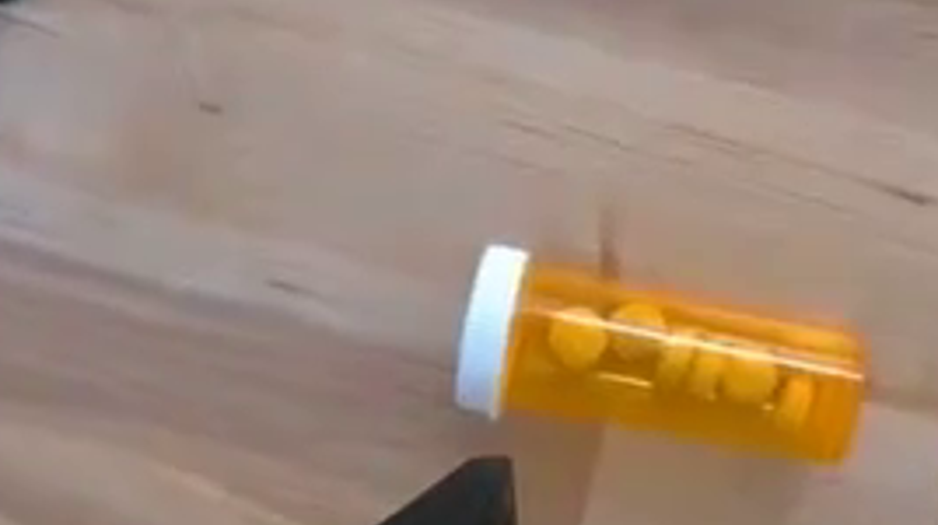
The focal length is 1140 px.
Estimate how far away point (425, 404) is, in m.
0.20
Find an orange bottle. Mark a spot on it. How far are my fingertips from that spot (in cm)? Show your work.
Where the fingertips would meet: at (753, 498), depth ≈ 10.9 cm
Orange bottle: at (673, 362), depth ≈ 18.6 cm
Ahead = object depth - fingertip depth = 18.6 - 10.9 = 7.7 cm
Right of the fingertips ≈ -0.6 cm
Down from the fingertips ≈ -0.9 cm
Total distance = √(ahead² + right² + down²) = √(7.7² + (-0.6)² + (-0.9)²) = 7.8 cm
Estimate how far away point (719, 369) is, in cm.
18.6
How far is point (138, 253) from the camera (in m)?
0.20
